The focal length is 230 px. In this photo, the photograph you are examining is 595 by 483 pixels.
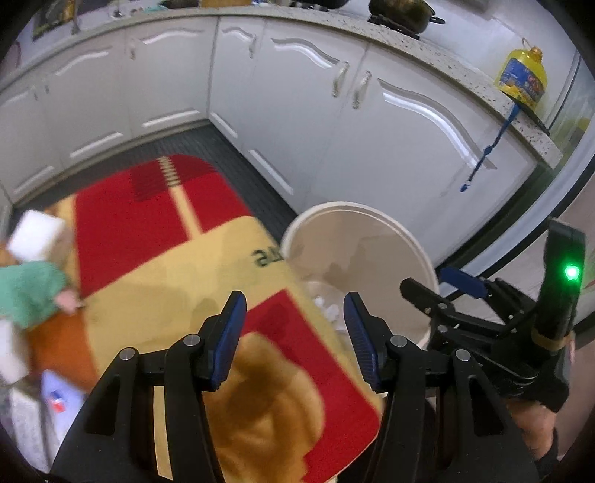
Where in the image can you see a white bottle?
[35, 234]

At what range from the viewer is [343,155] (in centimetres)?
59.0

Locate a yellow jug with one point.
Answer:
(523, 78)

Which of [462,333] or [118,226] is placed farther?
[118,226]

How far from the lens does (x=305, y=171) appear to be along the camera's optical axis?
2.446ft

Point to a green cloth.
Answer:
(30,294)

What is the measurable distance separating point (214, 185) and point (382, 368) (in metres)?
0.238

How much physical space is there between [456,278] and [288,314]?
0.175m

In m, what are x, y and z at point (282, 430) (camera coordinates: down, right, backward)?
(0.136, -0.008, -0.125)

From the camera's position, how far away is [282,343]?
0.165 m

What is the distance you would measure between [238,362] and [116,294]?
0.388ft

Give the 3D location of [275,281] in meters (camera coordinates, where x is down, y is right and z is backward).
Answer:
(0.033, -0.016, -0.196)

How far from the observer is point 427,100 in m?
0.343

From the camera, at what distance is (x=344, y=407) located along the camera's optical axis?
144mm

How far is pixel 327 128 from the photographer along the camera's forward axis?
1.934ft

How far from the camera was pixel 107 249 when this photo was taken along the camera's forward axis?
0.166m

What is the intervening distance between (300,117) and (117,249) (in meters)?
0.650

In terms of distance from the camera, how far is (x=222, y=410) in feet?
0.408

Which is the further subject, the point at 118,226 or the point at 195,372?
the point at 118,226

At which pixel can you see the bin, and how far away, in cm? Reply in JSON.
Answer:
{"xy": [372, 223], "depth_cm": 39.9}
